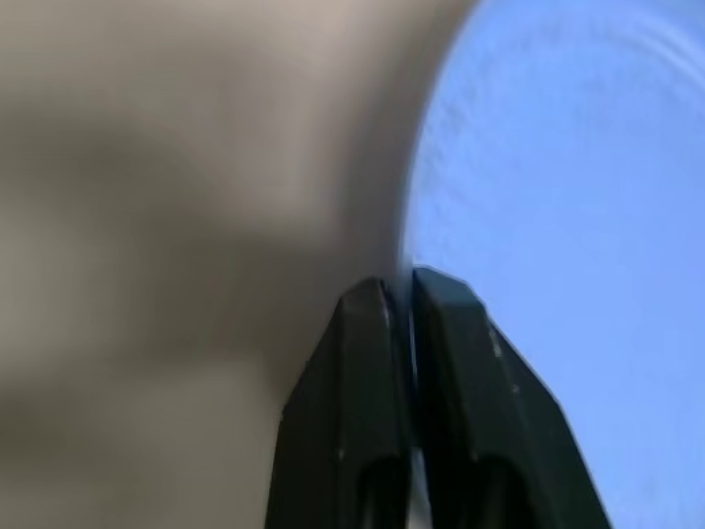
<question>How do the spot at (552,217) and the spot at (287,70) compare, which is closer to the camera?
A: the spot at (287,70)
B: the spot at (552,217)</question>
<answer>A</answer>
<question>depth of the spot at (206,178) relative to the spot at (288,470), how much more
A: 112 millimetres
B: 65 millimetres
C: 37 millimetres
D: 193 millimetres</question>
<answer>C</answer>
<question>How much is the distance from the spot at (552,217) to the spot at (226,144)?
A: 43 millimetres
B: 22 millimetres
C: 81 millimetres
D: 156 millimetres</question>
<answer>C</answer>
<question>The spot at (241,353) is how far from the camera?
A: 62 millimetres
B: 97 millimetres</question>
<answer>B</answer>
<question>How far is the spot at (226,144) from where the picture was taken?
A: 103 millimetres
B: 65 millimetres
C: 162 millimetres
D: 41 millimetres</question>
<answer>A</answer>
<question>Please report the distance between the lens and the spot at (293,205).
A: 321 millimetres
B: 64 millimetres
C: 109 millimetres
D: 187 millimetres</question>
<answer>C</answer>
